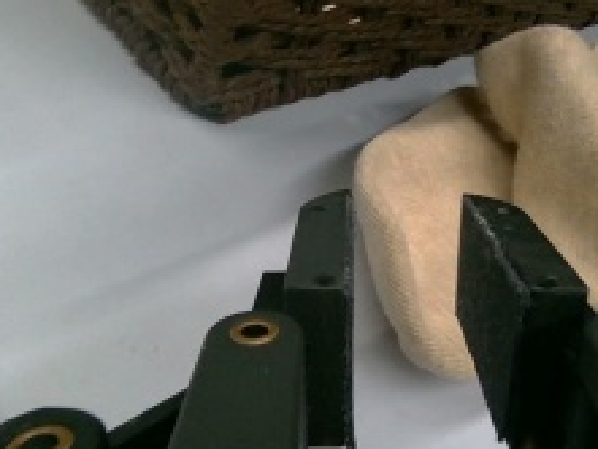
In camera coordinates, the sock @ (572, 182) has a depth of 15.7 centimetres.
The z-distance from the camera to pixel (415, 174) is 16.3 centimetres.
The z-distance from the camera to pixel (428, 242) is 15.4 centimetres.
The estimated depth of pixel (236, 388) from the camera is 6.2 centimetres.
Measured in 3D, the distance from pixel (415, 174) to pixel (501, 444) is 7.4 centimetres.
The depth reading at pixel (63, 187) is 14.5 centimetres.
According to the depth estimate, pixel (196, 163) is 16.3 centimetres from the camera.
